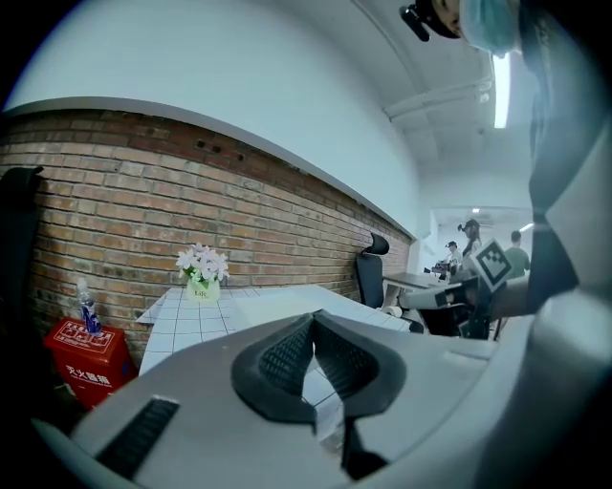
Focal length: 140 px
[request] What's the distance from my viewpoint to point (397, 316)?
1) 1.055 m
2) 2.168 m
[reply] 1
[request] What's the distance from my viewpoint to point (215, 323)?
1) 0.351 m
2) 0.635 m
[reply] 1
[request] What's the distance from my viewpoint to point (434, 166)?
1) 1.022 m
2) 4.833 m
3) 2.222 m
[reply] 3
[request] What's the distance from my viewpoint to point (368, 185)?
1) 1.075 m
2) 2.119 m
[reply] 1
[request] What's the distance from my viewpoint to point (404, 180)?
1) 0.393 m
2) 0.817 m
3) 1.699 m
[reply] 3
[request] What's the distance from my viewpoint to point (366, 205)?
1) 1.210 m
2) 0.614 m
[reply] 1
